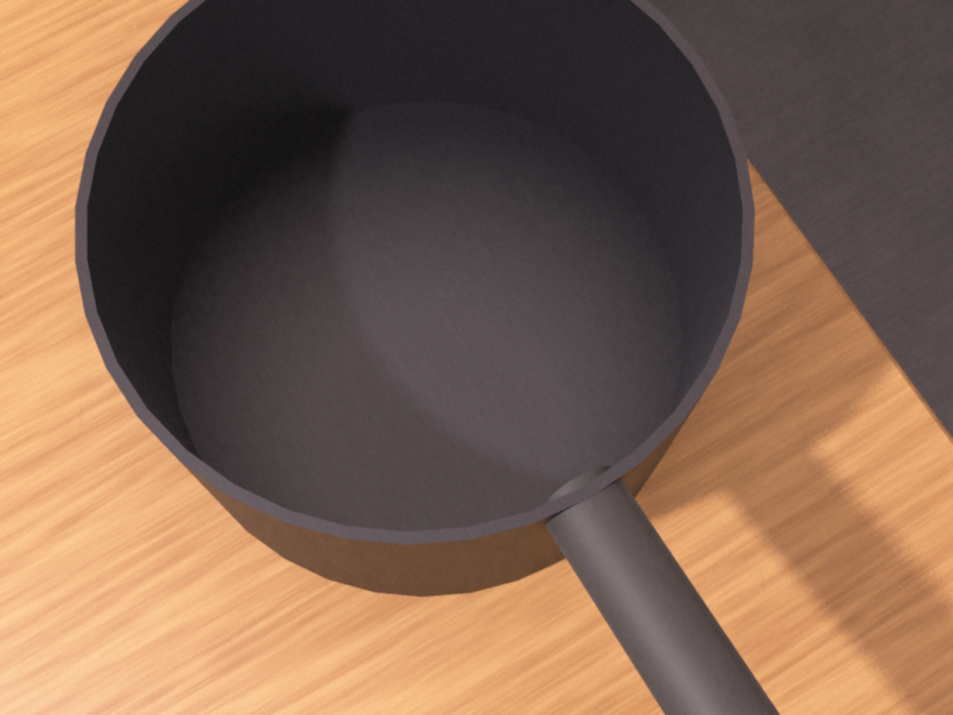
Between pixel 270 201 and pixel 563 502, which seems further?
pixel 270 201

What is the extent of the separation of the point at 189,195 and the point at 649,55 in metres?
0.145

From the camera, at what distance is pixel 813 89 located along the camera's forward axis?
1233 millimetres

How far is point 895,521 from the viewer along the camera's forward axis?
42.7 centimetres

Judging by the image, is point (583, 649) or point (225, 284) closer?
point (583, 649)

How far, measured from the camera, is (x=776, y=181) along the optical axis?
120.5cm

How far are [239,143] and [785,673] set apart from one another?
0.752ft

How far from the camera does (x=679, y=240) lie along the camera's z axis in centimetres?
42.9

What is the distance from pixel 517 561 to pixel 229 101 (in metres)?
0.159

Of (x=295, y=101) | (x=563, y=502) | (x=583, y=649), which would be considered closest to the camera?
(x=563, y=502)

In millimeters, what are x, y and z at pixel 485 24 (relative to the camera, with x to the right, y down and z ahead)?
(3, -98, 421)

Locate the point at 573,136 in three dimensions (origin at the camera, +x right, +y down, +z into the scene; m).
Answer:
(0.031, -0.071, 0.457)

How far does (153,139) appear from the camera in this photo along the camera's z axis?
392 mm

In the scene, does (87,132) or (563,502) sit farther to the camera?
(87,132)

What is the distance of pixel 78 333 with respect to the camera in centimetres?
44.6

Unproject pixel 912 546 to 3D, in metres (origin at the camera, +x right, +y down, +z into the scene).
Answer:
(0.130, 0.057, 0.425)

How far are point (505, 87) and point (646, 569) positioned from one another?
0.187m

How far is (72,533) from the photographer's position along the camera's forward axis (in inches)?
16.76

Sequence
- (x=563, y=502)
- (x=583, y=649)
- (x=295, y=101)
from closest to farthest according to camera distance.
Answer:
(x=563, y=502), (x=583, y=649), (x=295, y=101)

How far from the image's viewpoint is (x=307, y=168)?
0.459 m

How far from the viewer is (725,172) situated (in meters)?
0.370

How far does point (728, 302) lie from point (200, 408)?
169 millimetres

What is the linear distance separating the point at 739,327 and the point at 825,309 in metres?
0.028
